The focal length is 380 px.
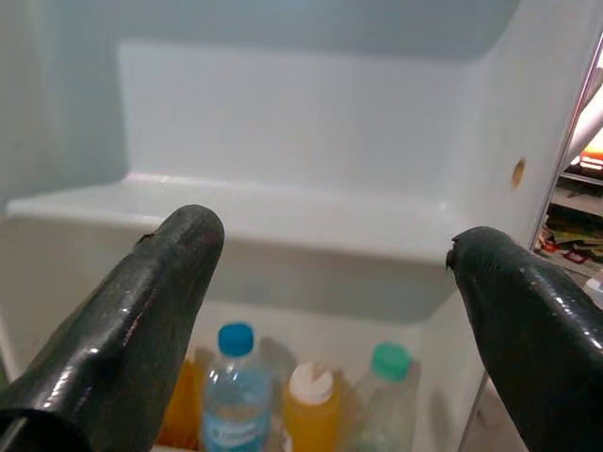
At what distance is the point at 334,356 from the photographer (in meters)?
0.290

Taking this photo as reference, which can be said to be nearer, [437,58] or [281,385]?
[437,58]

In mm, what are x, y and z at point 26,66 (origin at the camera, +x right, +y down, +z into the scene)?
(-178, -102, 240)

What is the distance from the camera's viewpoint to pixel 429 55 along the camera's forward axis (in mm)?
213

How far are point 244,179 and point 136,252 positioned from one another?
0.186 m

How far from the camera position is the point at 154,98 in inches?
9.74

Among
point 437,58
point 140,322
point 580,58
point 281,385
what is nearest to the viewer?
point 140,322

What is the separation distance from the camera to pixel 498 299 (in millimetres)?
78

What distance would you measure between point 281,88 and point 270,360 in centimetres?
20.3

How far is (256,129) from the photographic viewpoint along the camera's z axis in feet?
0.804

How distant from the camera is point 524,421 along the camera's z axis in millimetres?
70

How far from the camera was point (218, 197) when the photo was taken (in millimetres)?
248

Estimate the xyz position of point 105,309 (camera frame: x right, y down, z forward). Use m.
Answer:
(-0.032, 0.014, 0.060)

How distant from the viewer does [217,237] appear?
97 mm

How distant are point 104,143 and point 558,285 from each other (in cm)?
27.7

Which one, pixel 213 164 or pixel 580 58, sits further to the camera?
pixel 213 164

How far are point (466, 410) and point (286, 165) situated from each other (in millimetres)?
194
